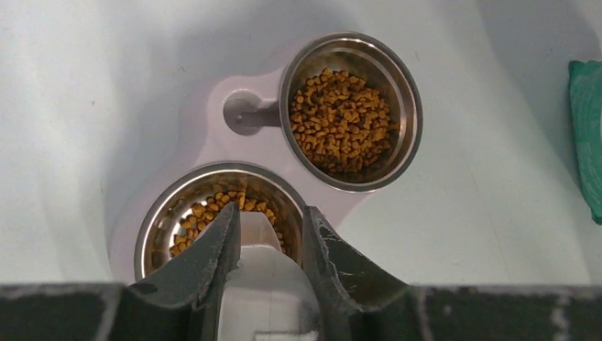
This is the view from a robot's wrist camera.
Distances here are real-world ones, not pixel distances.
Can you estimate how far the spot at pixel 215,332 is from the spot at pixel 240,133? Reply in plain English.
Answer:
The spot at pixel 215,332 lies at a distance from the spot at pixel 240,133 of about 23.1 cm.
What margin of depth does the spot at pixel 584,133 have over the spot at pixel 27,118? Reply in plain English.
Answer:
Along the optical axis, the spot at pixel 584,133 lies beyond the spot at pixel 27,118 by 17.6 cm.
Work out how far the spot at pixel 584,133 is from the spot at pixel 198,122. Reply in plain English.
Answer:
The segment joining the spot at pixel 584,133 and the spot at pixel 198,122 has a length of 42.9 cm.
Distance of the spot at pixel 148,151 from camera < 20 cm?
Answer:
no
